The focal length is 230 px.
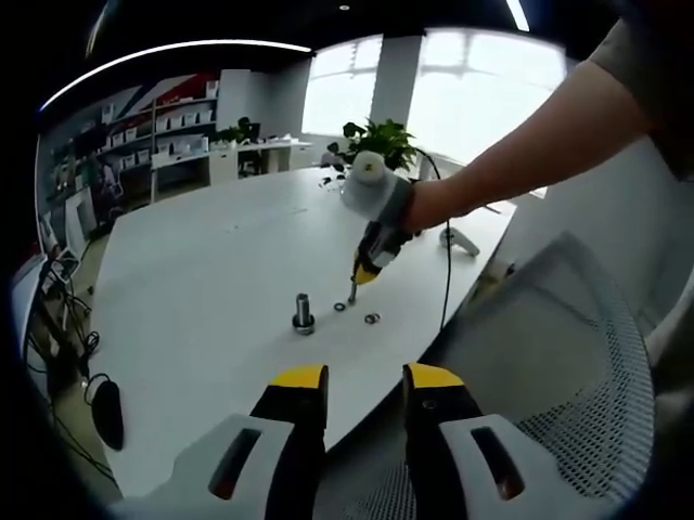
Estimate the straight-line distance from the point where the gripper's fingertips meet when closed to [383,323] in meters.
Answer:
0.268

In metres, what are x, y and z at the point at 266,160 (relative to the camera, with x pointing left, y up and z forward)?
(1.640, 1.735, 3.337)

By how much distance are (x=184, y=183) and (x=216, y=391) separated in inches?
201.54

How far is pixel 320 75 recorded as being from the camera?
3161 mm

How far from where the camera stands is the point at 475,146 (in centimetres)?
211.6

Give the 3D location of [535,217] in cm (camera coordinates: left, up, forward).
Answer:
(-175.0, 48.1, 184.3)

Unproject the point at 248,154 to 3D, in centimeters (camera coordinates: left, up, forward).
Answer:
(206.3, 197.0, 341.4)

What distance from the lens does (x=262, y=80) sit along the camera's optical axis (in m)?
3.884

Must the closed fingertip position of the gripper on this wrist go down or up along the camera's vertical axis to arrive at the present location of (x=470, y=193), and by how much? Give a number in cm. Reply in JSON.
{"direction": "up", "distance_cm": 13.0}

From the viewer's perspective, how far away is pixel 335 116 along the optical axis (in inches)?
130.32

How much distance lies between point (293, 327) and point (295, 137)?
4.867 metres

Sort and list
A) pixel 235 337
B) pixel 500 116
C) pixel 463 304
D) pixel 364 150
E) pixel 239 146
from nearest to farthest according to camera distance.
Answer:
pixel 235 337 < pixel 463 304 < pixel 364 150 < pixel 500 116 < pixel 239 146

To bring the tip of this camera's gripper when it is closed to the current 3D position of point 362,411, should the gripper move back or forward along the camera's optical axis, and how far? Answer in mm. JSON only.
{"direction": "forward", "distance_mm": 125}

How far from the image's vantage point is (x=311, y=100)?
3501 millimetres

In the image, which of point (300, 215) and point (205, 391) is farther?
point (300, 215)

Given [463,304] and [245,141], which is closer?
[463,304]

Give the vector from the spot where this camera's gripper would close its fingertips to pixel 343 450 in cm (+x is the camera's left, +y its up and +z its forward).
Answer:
(2.2, -17.0, 8.2)

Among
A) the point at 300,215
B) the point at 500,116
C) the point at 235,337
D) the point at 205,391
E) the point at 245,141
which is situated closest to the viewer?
the point at 205,391

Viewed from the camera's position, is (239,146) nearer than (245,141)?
Yes

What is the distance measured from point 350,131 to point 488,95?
6.681ft

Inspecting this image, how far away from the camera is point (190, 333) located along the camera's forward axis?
0.289 metres

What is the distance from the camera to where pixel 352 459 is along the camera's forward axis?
196 mm

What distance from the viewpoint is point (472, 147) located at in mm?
2145

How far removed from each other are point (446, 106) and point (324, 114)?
2.282 meters

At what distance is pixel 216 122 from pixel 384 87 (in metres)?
3.996

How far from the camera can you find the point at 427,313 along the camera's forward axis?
41.7cm

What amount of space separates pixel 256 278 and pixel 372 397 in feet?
1.037
